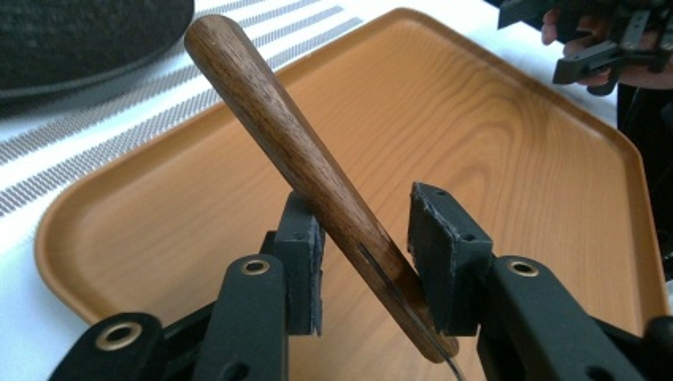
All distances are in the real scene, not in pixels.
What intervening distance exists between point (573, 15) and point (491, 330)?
0.365 metres

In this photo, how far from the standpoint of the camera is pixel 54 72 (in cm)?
15.9

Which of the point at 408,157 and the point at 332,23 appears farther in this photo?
the point at 332,23

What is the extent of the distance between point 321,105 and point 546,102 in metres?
0.249

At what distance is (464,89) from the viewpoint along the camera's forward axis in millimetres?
304

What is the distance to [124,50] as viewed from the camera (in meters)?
0.181

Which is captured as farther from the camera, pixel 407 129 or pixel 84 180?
pixel 407 129

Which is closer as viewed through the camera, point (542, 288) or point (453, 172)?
point (542, 288)

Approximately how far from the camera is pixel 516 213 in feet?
0.729

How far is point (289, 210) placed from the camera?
8.8 cm

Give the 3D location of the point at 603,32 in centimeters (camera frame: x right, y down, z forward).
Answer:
(24.1, -14.3, 30.8)

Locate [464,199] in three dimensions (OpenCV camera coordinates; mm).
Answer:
(80, 5, 215)

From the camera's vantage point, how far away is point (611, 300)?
0.661 ft

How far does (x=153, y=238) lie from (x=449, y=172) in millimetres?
175

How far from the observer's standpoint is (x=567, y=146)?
0.299 meters

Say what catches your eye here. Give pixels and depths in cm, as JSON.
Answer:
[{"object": "dark wooden handle", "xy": [294, 143], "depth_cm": 8.0}]

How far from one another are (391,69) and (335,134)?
0.354 ft

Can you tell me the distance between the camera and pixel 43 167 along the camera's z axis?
0.146m
